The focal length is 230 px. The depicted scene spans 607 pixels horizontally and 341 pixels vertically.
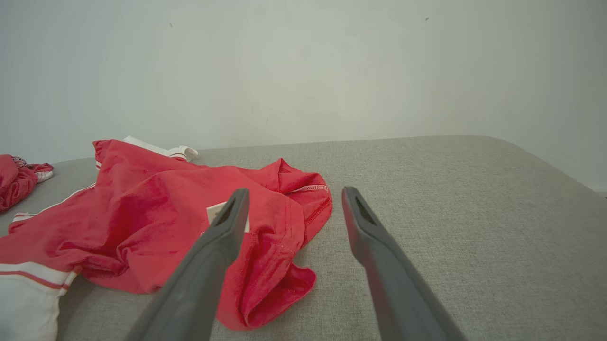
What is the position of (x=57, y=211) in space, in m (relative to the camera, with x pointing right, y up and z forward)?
(-0.319, -0.054, 0.291)

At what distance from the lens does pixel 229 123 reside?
0.644 metres

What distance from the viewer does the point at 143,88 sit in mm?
609

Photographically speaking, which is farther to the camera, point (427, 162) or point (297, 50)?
point (297, 50)

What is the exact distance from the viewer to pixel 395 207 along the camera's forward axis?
26.1cm

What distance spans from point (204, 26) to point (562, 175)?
72.3 cm

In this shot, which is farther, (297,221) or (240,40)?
(240,40)

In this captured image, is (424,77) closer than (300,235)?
No

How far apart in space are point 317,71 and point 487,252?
19.61 inches

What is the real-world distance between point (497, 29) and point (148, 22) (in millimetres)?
803

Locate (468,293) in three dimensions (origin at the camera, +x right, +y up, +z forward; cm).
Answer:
(12.9, -9.6, 17.5)

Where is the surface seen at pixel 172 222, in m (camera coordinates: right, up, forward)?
(-0.126, -0.052, 0.225)

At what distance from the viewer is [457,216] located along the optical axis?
0.798ft

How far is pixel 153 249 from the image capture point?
21.0 cm

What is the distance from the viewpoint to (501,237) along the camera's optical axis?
0.709ft

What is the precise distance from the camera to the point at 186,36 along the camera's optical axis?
54.3 centimetres

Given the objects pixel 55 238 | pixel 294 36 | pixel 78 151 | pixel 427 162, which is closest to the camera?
pixel 55 238

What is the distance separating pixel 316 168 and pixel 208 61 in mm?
424

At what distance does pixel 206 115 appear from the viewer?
2.084ft

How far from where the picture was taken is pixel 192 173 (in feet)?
0.834

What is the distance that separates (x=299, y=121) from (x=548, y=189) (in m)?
0.499

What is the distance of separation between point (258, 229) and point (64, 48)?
0.789 meters

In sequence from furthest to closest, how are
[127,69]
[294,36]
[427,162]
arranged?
[127,69], [294,36], [427,162]
